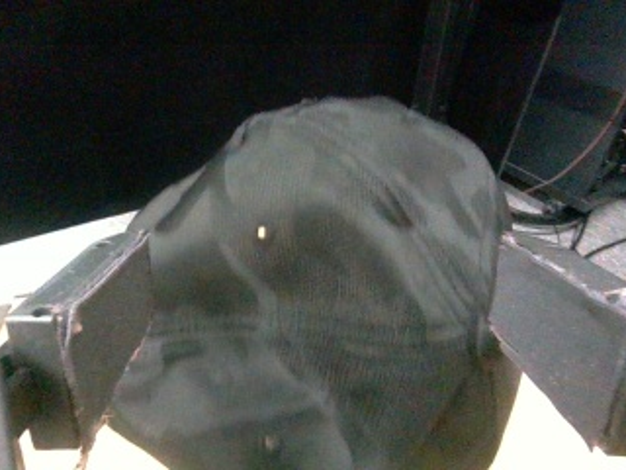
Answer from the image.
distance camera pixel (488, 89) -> 134.1 centimetres
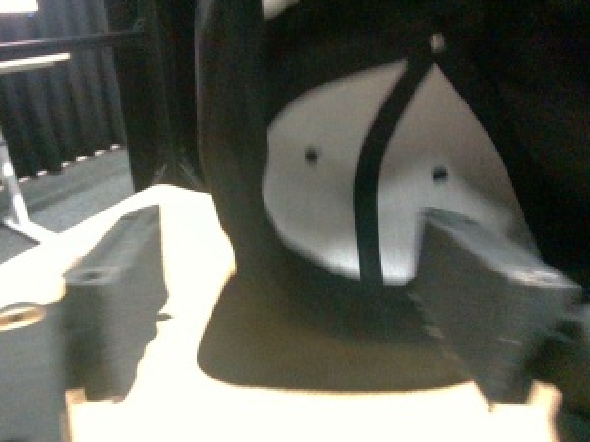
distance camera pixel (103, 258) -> 7.3 centimetres
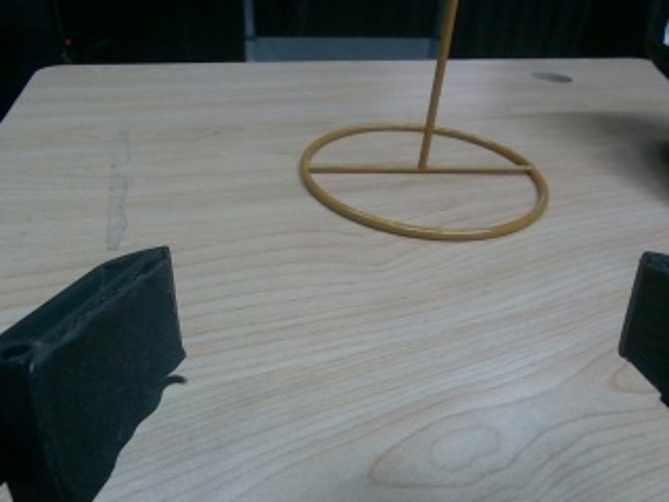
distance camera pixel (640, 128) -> 39.8 centimetres
